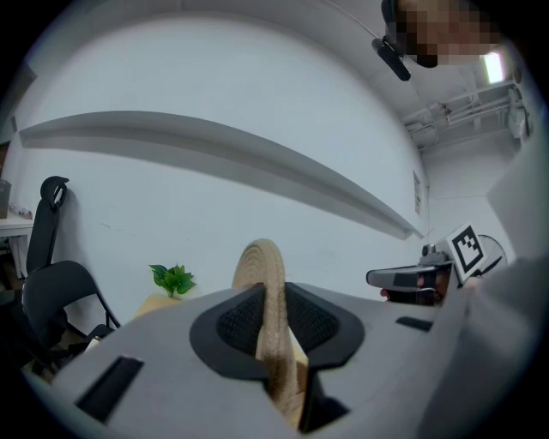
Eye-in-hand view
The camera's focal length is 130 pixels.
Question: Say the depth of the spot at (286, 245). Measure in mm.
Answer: 686 mm

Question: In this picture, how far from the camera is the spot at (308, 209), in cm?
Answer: 74.1 cm

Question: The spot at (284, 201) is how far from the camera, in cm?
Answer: 68.6 cm

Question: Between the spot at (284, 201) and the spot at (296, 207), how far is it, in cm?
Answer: 7.8 cm

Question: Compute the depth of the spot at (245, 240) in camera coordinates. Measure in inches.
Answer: 24.0 in

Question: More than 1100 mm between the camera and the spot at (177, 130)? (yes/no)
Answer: No

